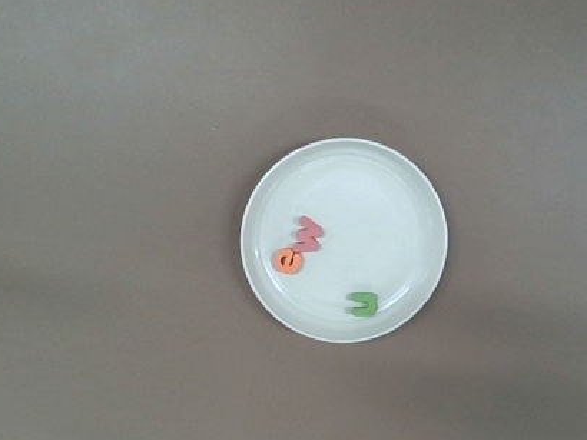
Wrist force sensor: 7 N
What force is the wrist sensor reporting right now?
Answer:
The wrist force sensor is reporting 7 N.
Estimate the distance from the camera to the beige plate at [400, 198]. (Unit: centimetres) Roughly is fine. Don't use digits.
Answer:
Fifty-three centimetres.
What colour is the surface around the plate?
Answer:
Brownish grey
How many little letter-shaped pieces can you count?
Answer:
Three
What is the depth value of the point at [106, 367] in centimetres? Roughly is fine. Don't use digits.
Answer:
Fifty-eight centimetres.
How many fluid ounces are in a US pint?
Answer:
There are 16 US fluid ounces in a US pint.
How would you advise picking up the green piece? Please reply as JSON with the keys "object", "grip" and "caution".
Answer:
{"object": "green piece", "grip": "gentle pinch on its sides", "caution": "avoid pressing down hard on the plate"}
